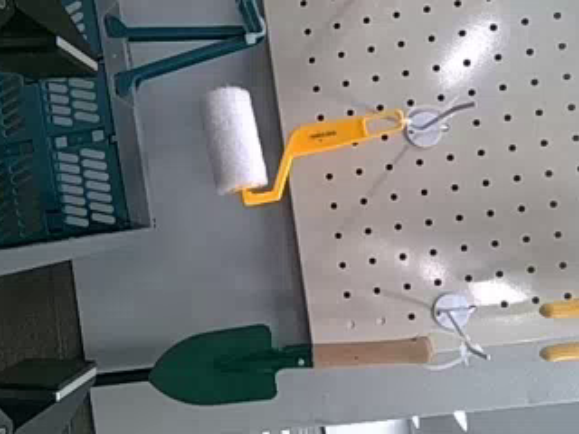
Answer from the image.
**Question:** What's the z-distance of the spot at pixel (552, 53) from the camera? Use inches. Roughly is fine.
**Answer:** 14 inches

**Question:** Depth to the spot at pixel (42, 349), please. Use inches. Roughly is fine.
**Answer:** 16 inches

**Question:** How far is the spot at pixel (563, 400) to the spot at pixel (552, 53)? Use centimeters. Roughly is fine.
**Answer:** 34 centimeters

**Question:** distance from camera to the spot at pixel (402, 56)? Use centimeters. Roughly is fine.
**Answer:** 38 centimeters

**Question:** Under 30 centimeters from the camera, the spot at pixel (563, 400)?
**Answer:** no

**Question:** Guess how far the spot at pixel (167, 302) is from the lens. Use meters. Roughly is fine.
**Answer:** 0.43 meters

